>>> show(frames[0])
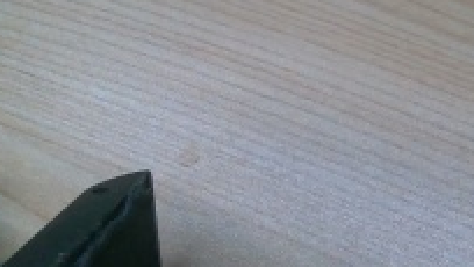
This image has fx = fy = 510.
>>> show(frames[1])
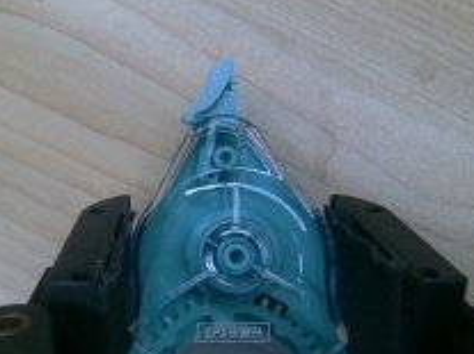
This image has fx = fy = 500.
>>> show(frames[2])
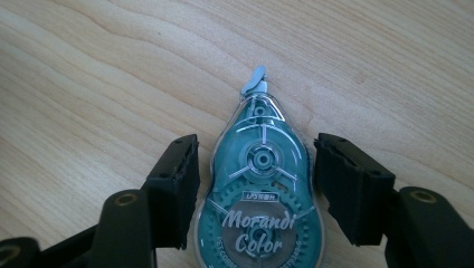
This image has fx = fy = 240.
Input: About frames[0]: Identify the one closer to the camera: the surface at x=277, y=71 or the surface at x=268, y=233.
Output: The surface at x=268, y=233
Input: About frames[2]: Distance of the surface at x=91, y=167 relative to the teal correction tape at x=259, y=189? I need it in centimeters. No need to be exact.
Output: Around 8 cm
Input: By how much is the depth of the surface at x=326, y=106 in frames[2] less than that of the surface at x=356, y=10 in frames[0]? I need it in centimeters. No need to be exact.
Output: 2 cm
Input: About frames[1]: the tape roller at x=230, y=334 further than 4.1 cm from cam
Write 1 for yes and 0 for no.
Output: 1
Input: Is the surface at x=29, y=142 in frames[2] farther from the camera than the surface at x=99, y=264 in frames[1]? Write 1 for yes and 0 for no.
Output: 1
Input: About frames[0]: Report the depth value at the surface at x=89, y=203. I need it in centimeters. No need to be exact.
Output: Around 8 cm
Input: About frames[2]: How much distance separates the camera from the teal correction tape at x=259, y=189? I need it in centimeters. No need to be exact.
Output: Around 8 cm
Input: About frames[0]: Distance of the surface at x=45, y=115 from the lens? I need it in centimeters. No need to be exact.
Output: Around 13 cm
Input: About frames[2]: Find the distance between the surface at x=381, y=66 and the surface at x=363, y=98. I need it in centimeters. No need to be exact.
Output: Around 2 cm
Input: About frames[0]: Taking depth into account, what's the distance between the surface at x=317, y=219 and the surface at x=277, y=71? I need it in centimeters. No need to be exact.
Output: Around 4 cm
